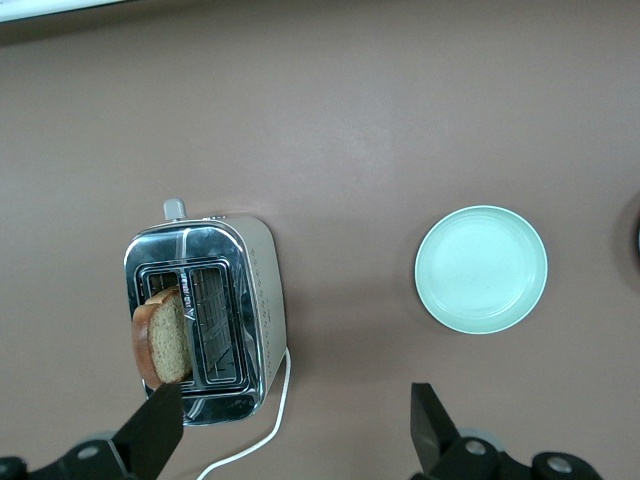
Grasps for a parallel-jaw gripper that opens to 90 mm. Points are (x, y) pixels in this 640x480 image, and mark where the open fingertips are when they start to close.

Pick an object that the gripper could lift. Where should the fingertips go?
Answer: [[442, 329], [457, 305]]

